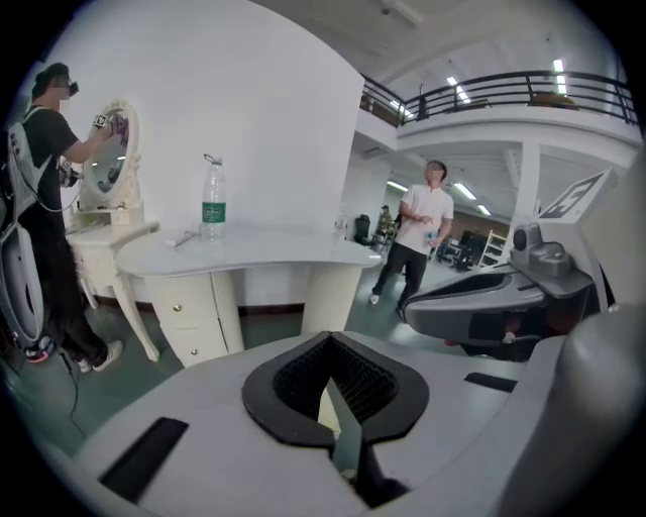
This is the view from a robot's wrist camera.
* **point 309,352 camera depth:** 79 mm
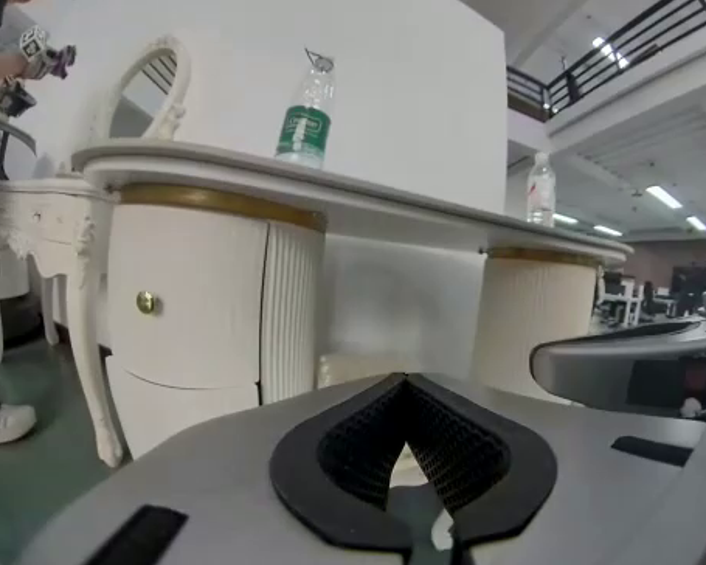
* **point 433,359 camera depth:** 870 mm
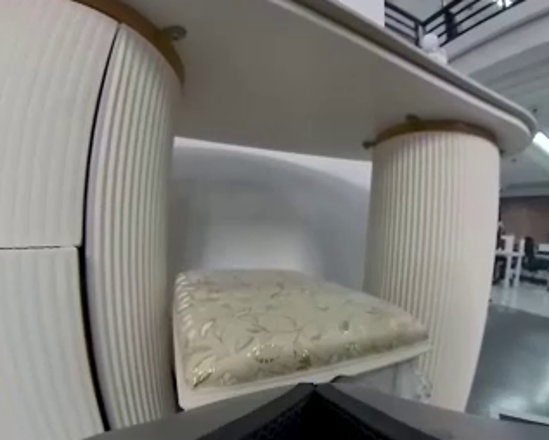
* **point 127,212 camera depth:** 257 mm
